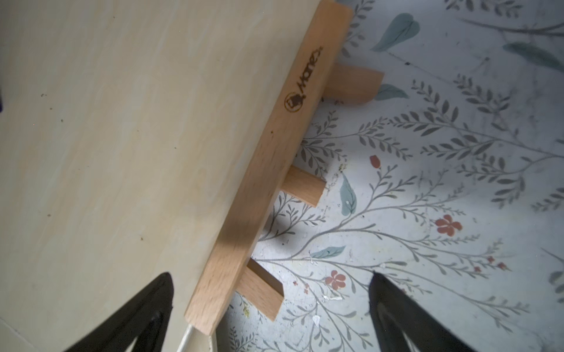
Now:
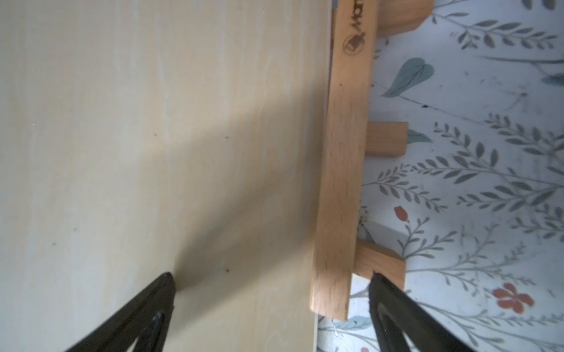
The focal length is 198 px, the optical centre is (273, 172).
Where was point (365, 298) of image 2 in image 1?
[338, 232]
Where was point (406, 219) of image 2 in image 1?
[379, 166]
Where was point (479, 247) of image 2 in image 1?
[432, 188]
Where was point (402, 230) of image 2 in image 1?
[374, 175]
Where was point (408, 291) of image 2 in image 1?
[373, 225]
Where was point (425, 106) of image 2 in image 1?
[407, 63]
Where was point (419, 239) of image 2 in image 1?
[387, 183]
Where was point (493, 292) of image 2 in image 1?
[436, 222]
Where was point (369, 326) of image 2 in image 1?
[340, 253]
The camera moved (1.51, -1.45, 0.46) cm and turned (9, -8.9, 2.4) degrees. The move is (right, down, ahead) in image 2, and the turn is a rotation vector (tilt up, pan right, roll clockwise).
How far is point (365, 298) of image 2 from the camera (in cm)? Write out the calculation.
In image 1: (338, 232)
Lens distortion: small, but non-square pixels can throw off triangulation
Depth ≈ 13.4 cm
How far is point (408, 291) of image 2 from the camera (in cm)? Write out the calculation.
In image 1: (373, 225)
Lens distortion: small, but non-square pixels can throw off triangulation
Depth ≈ 12.7 cm
